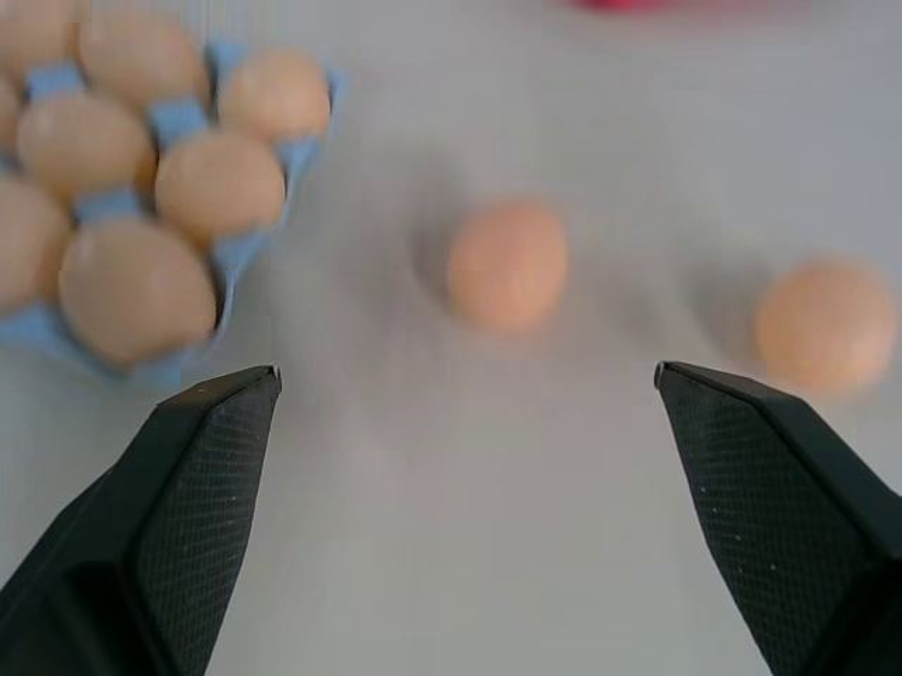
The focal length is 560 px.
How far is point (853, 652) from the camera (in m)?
0.060
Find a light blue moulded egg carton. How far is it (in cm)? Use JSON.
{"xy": [38, 330], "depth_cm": 16.2}
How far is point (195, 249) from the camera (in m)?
0.176
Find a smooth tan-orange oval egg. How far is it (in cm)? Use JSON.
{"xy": [825, 331], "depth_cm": 16.1}
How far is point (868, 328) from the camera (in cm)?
16.0
